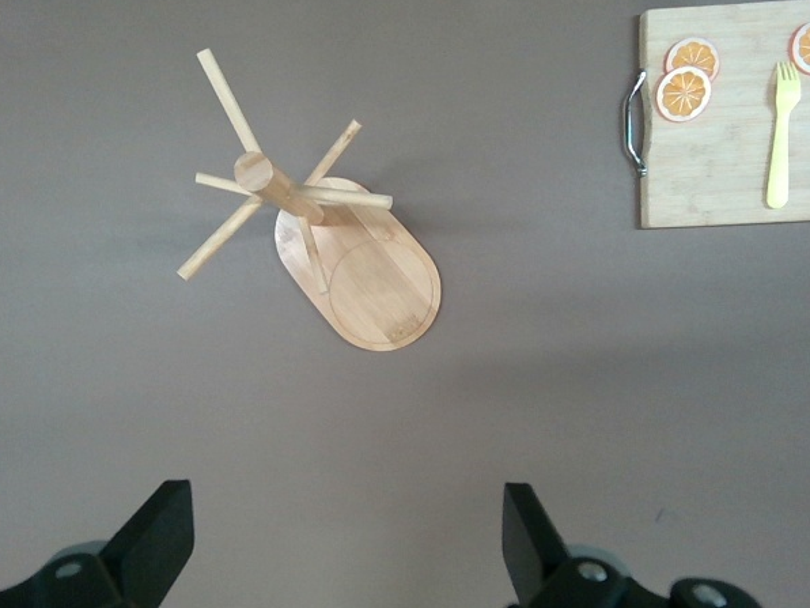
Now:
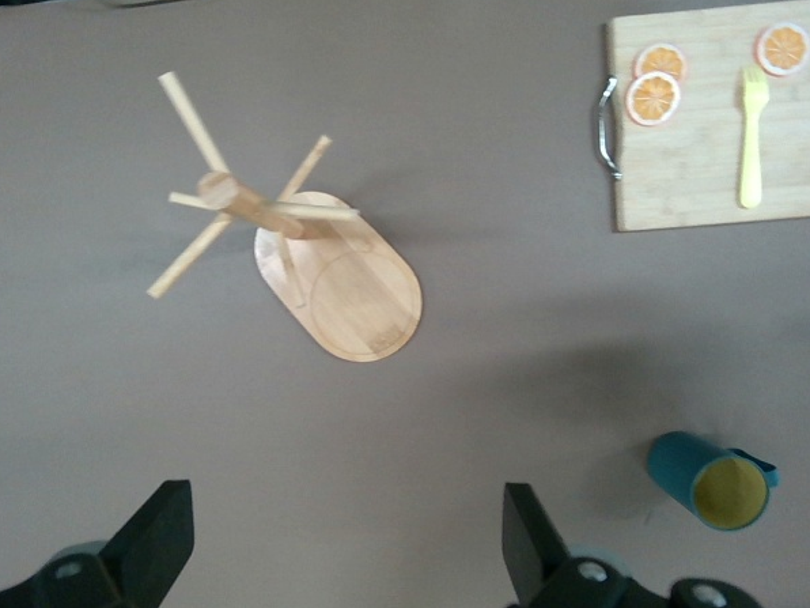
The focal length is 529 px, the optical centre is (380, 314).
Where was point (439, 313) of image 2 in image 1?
[458, 304]
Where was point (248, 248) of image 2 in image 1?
[268, 232]
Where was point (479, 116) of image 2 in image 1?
[505, 106]
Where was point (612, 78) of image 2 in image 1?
[642, 72]
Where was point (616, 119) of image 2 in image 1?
[644, 113]
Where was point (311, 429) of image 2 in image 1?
[326, 416]
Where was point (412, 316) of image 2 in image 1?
[431, 306]
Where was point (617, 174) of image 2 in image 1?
[643, 170]
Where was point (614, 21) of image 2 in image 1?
[648, 13]
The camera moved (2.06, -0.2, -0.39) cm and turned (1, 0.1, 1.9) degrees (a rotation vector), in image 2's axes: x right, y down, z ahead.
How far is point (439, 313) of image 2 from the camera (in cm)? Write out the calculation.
Match in image 1: (458, 304)
Lens distortion: small
Corrected for the turn = (458, 304) rotated by (-1, -0.1, -1.9) degrees = (457, 311)
Disparity in x = 457 − 439 = 18 px
Pixels from centre = 457 − 380 = 77 px
Depth = (focal length × move right − pixels from centre × move ahead) ÷ disparity = (529 × 2.06 − 77 × (-0.39)) ÷ 18 = (1089.74 − (-30.03)) ÷ 18 = 1119.77 ÷ 18 = 62.2 cm
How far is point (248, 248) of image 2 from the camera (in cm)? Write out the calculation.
Match in image 1: (268, 232)
Lens distortion: small
Corrected for the turn = (268, 232) rotated by (-1, -0.1, -1.9) degrees = (265, 245)
Disparity in x = 265 − 248 = 17 px
Pixels from centre = 265 − 380 = -115 px
Depth = (focal length × move right − pixels from centre × move ahead) ÷ disparity = (529 × 2.06 − (-115) × (-0.39)) ÷ 17 = (1089.74 − 44.85) ÷ 17 = 1044.89 ÷ 17 = 61.5 cm
